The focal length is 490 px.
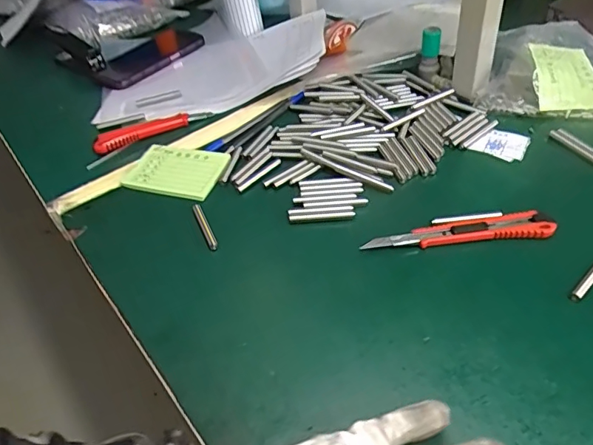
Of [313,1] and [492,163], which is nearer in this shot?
[492,163]

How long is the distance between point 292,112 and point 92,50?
39.6cm

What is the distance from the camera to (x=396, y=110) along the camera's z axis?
0.552m

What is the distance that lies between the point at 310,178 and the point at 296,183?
0.016 metres

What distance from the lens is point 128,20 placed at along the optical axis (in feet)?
2.738

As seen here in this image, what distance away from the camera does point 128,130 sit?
1.882 feet

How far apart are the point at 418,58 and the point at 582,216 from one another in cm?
29.6

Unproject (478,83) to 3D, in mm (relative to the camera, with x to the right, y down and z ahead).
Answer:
(206, -157, 552)

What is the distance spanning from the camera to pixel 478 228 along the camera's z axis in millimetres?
408

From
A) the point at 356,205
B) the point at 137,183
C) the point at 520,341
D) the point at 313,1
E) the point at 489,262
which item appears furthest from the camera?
the point at 313,1

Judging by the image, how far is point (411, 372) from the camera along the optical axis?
0.323 m

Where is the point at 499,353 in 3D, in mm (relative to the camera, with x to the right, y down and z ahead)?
(136, 88, 327)

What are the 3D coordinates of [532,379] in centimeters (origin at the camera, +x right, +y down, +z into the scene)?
(15.2, 10.1, 31.3)

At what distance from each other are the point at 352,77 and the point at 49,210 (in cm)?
38.1

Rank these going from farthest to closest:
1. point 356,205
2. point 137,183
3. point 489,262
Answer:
1. point 137,183
2. point 356,205
3. point 489,262

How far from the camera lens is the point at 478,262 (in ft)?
1.259

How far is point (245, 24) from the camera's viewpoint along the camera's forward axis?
0.768m

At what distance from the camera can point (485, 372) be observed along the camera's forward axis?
1.045 ft

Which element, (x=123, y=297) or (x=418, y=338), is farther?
(x=123, y=297)

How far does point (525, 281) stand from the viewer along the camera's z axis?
14.42 inches

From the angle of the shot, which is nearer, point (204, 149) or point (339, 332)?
point (339, 332)

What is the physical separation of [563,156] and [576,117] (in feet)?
0.230

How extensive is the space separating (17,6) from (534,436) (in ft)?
3.889
